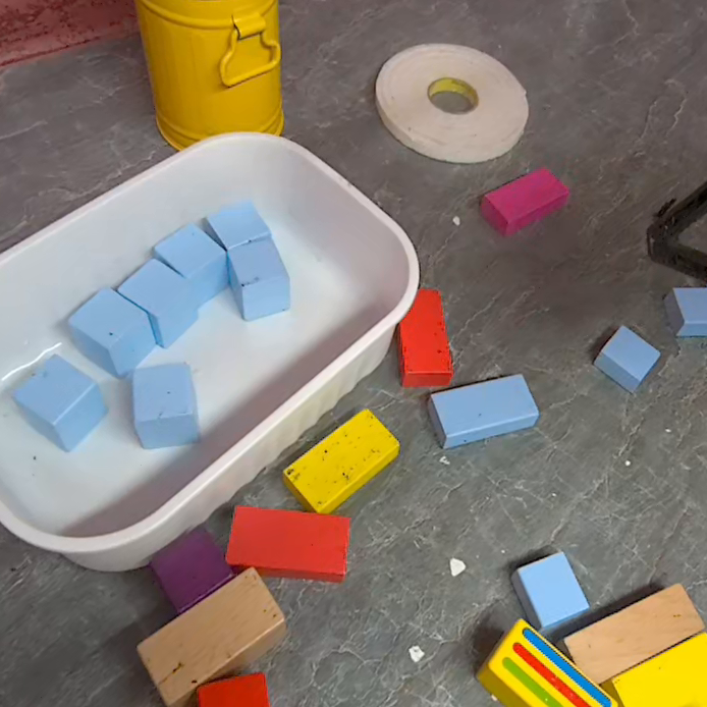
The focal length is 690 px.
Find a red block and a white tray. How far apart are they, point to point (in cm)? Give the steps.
Red block: pixel (284, 543), depth: about 34.9 cm
White tray: pixel (107, 500), depth: about 36.0 cm
Gap in the image plane: about 9.7 cm
Depth gap = 36.0 - 34.9 = 1.1 cm
Total distance = sqrt(gap in the image plane^2 + depth gap^2) = sqrt(9.7^2 + 1.1^2) = 9.8 cm
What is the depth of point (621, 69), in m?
0.611
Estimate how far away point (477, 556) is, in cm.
37.4
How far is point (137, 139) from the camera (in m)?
0.492
